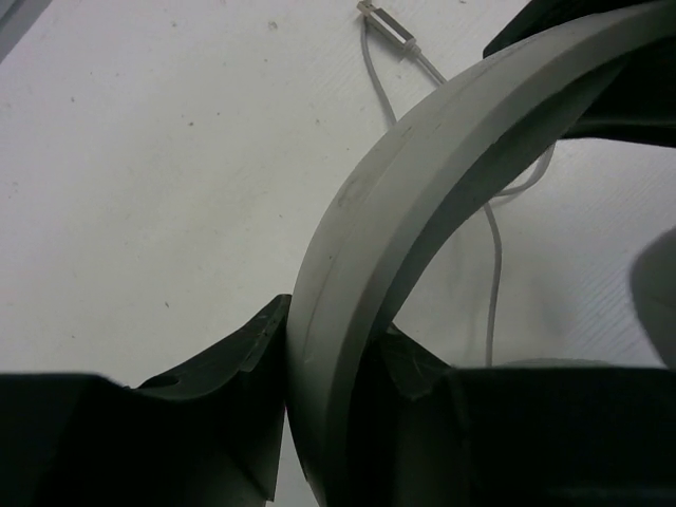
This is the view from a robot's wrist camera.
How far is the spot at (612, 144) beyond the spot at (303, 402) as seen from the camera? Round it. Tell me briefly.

It's 18 cm deeper.

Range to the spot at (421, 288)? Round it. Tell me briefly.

29 cm.

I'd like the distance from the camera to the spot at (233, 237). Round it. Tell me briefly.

It's about 32 cm away.

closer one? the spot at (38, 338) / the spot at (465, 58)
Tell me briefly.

The spot at (465, 58) is closest.

